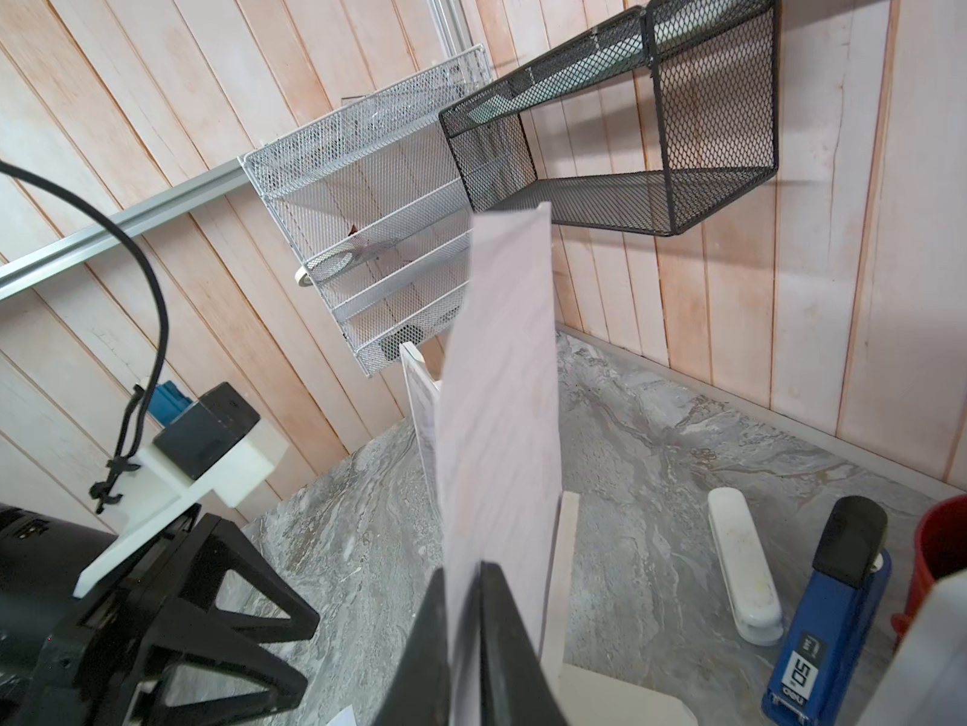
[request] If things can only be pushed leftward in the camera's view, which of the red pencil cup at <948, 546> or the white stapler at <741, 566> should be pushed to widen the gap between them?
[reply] the white stapler
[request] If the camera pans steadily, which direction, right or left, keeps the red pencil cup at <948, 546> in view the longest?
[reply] right
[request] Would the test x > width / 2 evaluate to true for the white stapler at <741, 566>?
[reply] yes
